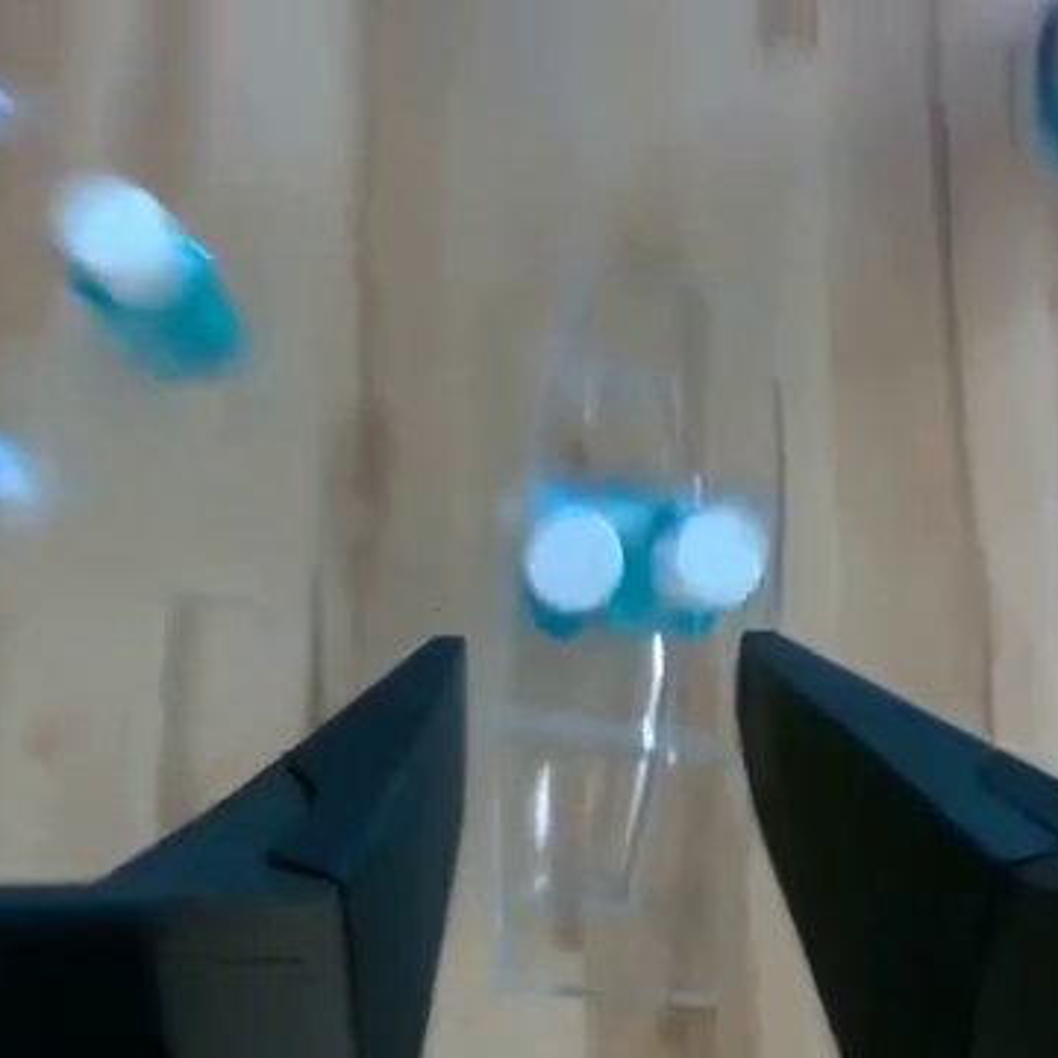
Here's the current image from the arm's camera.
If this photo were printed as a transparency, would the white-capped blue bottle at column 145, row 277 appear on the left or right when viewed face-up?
left

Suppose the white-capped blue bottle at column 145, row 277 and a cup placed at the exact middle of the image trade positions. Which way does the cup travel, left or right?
left

